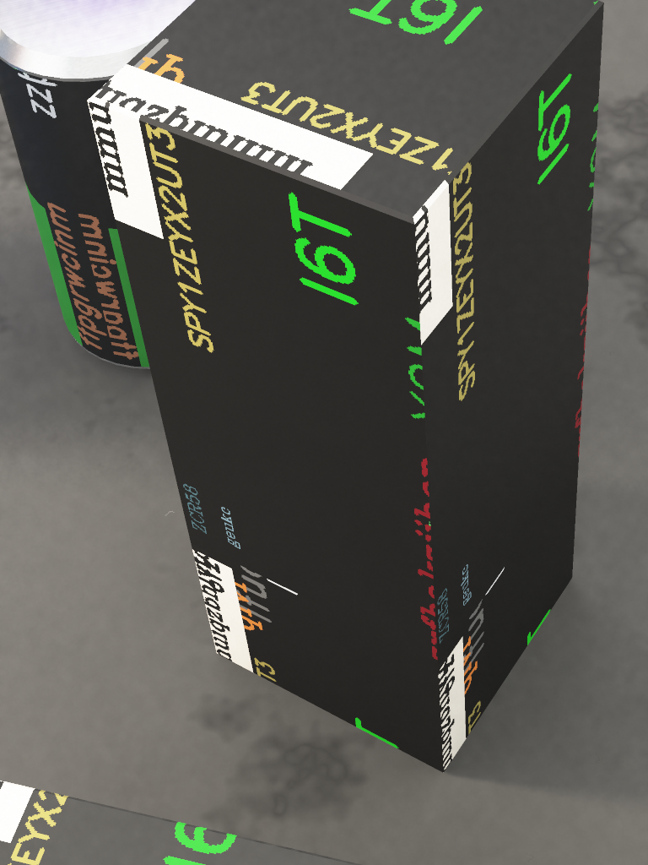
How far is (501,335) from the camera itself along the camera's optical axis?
35.1 centimetres

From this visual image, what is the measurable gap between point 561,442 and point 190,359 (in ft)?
0.334

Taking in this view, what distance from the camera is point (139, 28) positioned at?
45.4 centimetres

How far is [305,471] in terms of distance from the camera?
14.64 inches

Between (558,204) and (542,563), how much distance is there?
4.87 inches

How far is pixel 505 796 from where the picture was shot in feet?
1.424

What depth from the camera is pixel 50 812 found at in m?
0.371

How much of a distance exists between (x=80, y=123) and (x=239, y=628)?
0.469 ft

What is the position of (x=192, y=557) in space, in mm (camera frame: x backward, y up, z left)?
(-491, -36, 38)

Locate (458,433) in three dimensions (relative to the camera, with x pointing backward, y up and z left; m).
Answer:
(-0.351, 0.000, -0.028)

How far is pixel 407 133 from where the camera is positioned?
0.307 meters

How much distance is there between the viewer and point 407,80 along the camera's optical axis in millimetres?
316

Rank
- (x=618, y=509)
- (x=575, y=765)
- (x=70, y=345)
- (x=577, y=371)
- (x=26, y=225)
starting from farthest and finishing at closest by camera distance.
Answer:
(x=26, y=225), (x=70, y=345), (x=618, y=509), (x=575, y=765), (x=577, y=371)

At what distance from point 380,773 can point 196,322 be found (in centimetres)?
14.7

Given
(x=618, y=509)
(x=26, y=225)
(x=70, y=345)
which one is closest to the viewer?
(x=618, y=509)

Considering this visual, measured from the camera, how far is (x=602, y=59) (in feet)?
2.042

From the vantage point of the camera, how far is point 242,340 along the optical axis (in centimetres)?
34.9

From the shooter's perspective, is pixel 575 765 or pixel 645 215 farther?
pixel 645 215

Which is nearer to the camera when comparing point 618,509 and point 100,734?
point 100,734

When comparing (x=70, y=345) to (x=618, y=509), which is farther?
(x=70, y=345)

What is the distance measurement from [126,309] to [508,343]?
0.188 meters

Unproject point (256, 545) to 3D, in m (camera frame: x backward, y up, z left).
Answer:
(-0.409, -0.027, 0.016)

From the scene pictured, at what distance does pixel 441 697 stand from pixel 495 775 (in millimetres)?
39
